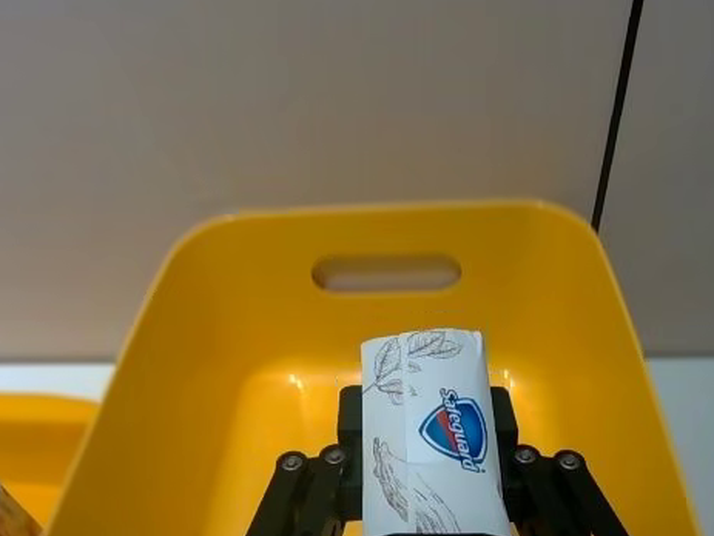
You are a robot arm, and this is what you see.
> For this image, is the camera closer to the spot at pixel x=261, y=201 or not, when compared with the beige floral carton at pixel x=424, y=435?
No
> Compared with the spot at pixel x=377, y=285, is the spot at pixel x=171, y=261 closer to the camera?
Yes
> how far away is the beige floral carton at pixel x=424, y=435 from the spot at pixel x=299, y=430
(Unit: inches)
8.7 inches
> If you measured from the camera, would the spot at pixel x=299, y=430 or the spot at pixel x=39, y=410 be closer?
The spot at pixel x=39, y=410
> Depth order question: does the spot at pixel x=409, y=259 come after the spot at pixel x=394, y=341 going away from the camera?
Yes
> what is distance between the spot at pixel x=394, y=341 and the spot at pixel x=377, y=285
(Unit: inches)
7.1 inches
